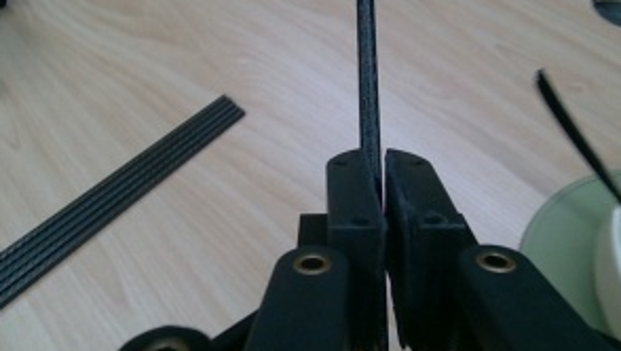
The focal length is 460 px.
Query: What's the depth of pixel (178, 216) in this frame?
Options: 45.6 inches | 5.5 inches | 11.1 inches | 22.5 inches
Result: 11.1 inches
Query: Where along the depth axis is pixel (590, 13), counting from the camera?
Options: 12.9 inches | 6.0 inches
Result: 12.9 inches
Query: How far do you reckon pixel (178, 216) is from pixel (11, 165)?
Options: 29.7 inches | 16.3 inches | 4.9 inches | 8.9 inches
Result: 4.9 inches
Query: What depth would a depth sensor at the camera report for pixel (590, 117)?
Options: 20.2 inches | 11.3 inches
Result: 11.3 inches
Query: Distance of pixel (554, 138) relative to pixel (590, 117)?
Options: 0.4 inches | 0.7 inches | 0.2 inches | 1.2 inches
Result: 1.2 inches
Query: Estimate how far from the lens pixel (129, 320) is.
Options: 14.7 inches | 21.3 inches | 10.1 inches
Result: 10.1 inches
Query: Less than 4 inches between the lens and pixel (1, 292)?
Options: No | Yes
Result: No
Query: how far away is pixel (11, 165) from the camera in this shot
Options: 12.3 inches | 6.8 inches
Result: 12.3 inches
